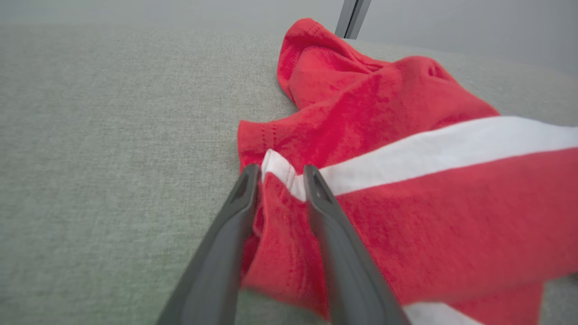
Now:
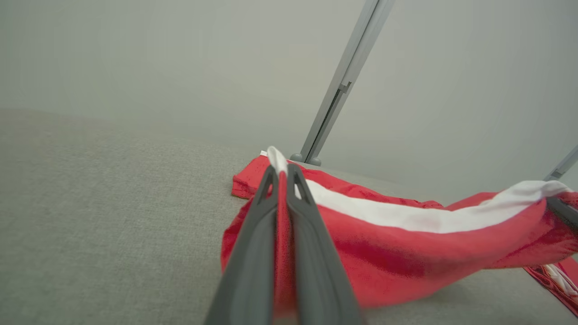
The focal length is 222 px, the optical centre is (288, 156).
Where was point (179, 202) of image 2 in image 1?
[168, 91]
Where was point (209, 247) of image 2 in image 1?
[218, 144]
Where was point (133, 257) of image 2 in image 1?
[103, 169]
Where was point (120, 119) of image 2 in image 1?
[114, 35]
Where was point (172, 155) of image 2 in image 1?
[157, 39]
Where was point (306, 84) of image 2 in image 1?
out of view
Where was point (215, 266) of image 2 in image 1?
[230, 169]
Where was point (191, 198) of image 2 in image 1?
[186, 85]
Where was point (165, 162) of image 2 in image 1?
[147, 47]
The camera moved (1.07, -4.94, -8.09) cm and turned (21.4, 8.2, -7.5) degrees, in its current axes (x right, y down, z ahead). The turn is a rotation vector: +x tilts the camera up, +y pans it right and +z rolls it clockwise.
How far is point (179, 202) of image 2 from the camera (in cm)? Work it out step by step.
In image 1: (168, 91)
Lens distortion: small
With the camera's turn undone = (168, 91) rotated by (-21.4, -8.2, 7.5) degrees = (136, 156)
Disparity in y = 156 - 202 = -46 px
Pixels from centre = 156 - 156 = 0 px
Depth = (focal length · move down - pixels from centre · move ahead) / disparity = (222 · (-4.94) - 0 · (-8.09)) / (-46) = (-1096.68 - 0) / (-46) = -1096.68 / (-46) = 23.8 cm
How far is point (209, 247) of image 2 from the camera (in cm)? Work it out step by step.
In image 1: (218, 144)
Lens distortion: small
With the camera's turn undone = (218, 144) rotated by (-21.4, -8.2, 7.5) degrees = (173, 219)
Disparity in x = 173 - 209 = -36 px
Pixels from centre = 173 - 288 = -115 px
Depth = (focal length · move right - pixels from centre · move ahead) / disparity = (222 · 1.07 - (-115) · (-8.09)) / (-36) = (237.54 - 930.35) / (-36) = -692.81 / (-36) = 19.2 cm
